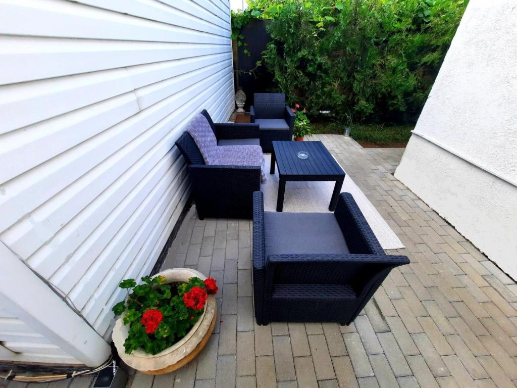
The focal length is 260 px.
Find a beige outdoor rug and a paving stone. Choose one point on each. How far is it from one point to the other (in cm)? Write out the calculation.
Beige outdoor rug: pixel (322, 201), depth ≈ 190.3 cm
Paving stone: pixel (283, 358), depth ≈ 103.2 cm
Offset across the image ≈ 71.3 cm
Depth offset = 190.3 - 103.2 = 87.1 cm
Total distance = √(offset across the image² + depth offset²) = √(71.3² + 87.1²) = 112.6 cm
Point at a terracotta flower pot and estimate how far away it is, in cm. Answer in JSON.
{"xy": [178, 347], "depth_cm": 89.3}
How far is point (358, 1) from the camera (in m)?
2.664
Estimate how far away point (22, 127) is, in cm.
65.2
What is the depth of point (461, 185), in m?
1.612
